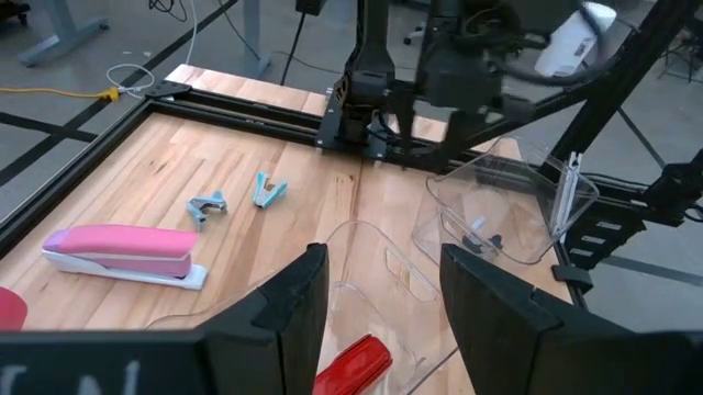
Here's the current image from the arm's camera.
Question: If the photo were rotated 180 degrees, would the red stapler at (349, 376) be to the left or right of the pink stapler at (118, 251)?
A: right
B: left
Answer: B

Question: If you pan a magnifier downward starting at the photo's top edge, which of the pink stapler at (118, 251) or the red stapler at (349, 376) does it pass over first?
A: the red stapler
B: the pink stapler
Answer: B

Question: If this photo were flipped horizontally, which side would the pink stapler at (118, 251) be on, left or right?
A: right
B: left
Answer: A

